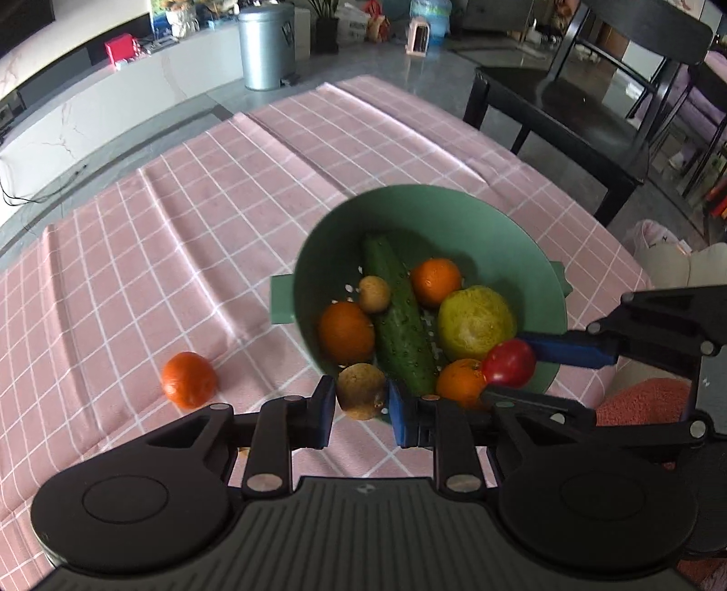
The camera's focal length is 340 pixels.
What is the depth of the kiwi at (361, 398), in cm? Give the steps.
Actual size: about 2.5 cm
Opposite edges: (361, 363), (361, 420)
Size in pixels = 420 - 363 = 57 px
Distance = focal length * actual size / size in pixels = 340 * 2.5 / 57 = 14.9 cm
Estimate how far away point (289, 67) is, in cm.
123.3
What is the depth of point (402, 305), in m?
0.249
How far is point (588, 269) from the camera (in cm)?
34.5
